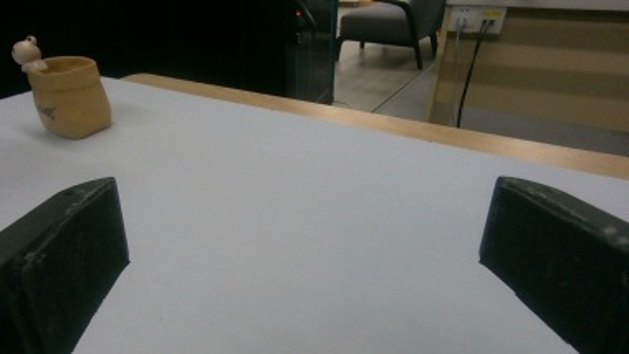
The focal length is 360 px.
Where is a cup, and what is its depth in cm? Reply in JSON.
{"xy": [72, 103], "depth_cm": 39.6}
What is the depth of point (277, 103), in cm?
54.9
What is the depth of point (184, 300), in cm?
21.7
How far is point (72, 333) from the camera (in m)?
0.067
